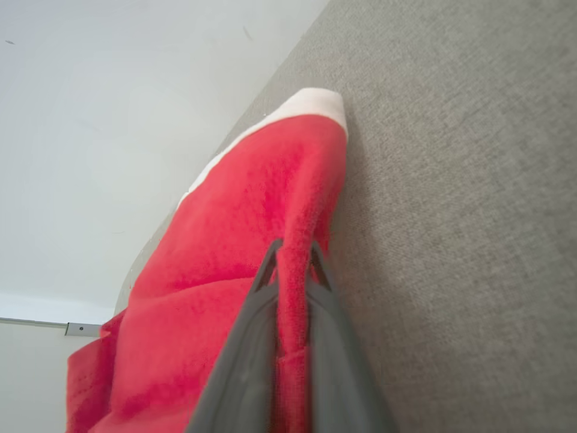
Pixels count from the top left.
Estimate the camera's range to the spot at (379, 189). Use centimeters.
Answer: approx. 8.5 centimeters
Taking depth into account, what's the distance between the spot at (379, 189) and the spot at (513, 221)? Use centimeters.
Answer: approx. 3.5 centimeters
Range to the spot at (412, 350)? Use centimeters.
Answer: approx. 6.5 centimeters
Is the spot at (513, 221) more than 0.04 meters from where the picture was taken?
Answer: yes
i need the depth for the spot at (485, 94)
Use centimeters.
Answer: approx. 6.9 centimeters
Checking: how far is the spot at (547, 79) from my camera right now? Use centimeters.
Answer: approx. 6.0 centimeters
